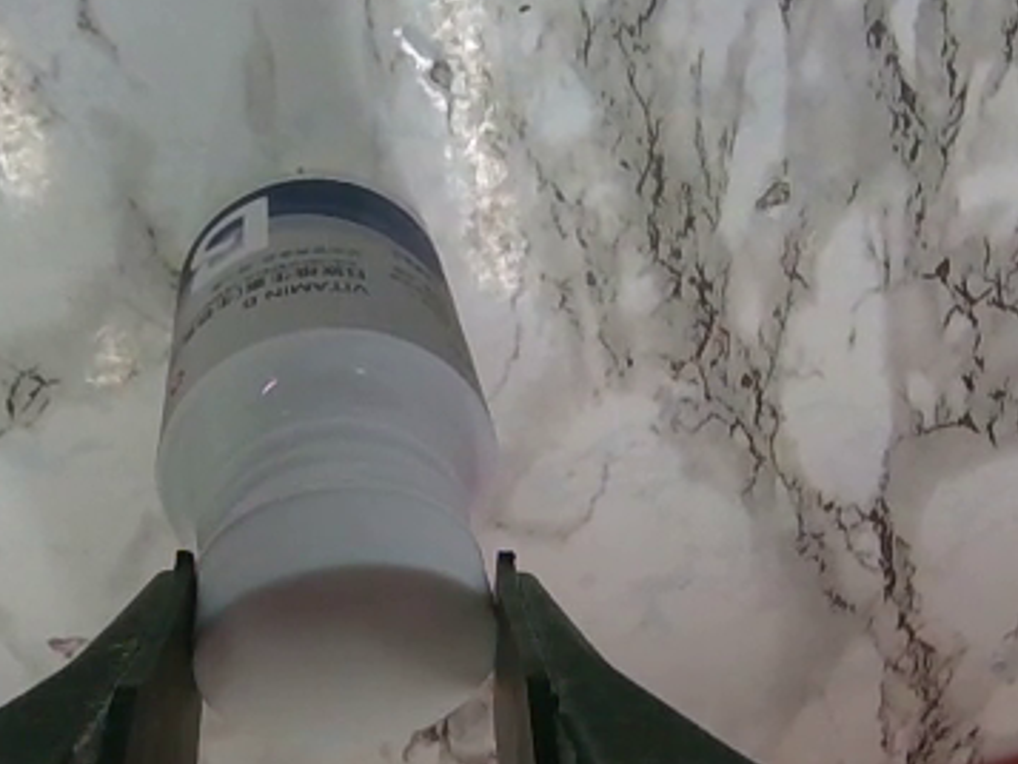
Would you mind estimating how wide the white bottle is, in millimeters? A rough figure will do.
Answer:
48
Checking: how far is the white bottle from my camera right now, in millimeters? A rough figure will do.
Answer:
139
